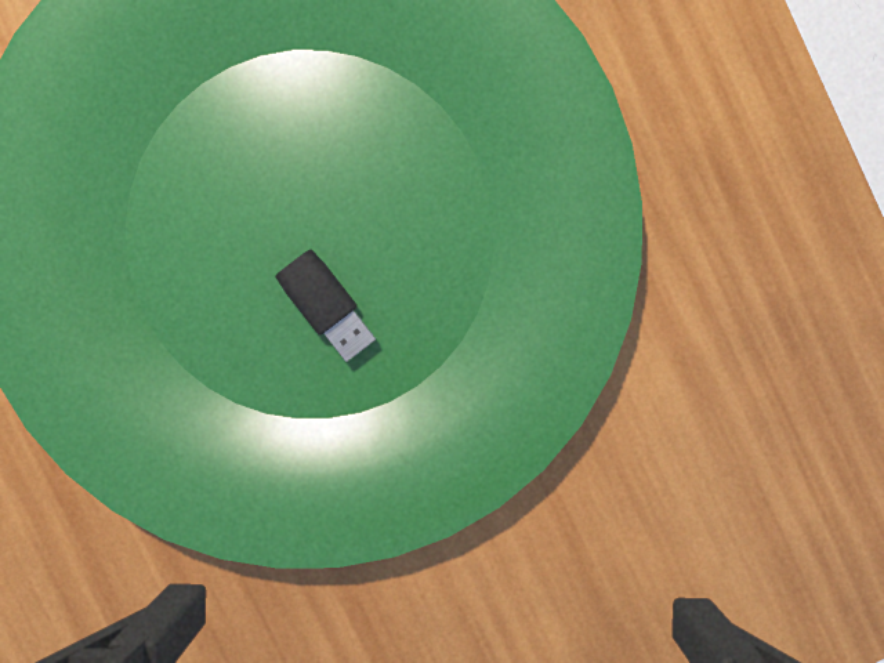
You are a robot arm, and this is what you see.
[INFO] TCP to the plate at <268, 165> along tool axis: 9.8 centimeters
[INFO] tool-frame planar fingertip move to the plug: left: 3.7 centimeters, then up: 5.9 centimeters
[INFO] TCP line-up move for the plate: left: 5.6 centimeters, then up: 10.5 centimeters
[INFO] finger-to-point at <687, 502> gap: 13.6 centimeters
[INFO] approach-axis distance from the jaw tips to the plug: 8.9 centimeters
